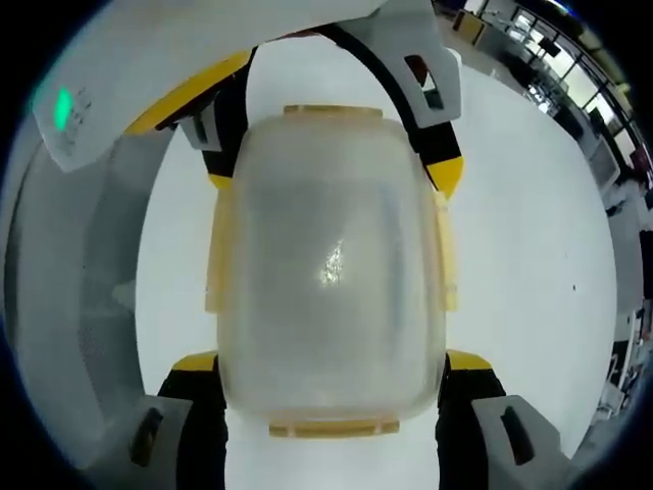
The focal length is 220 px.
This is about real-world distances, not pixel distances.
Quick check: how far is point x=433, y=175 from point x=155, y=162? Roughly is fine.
30 centimeters
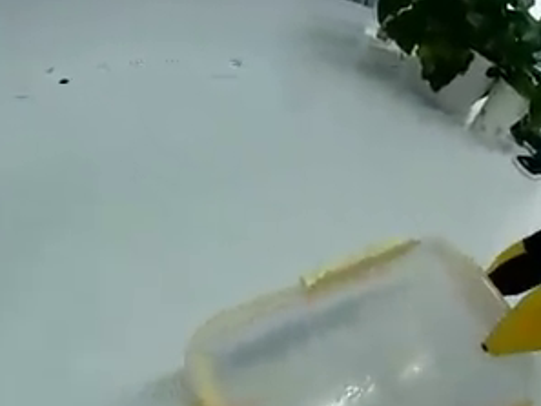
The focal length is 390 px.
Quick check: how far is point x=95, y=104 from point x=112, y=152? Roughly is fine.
7 centimeters
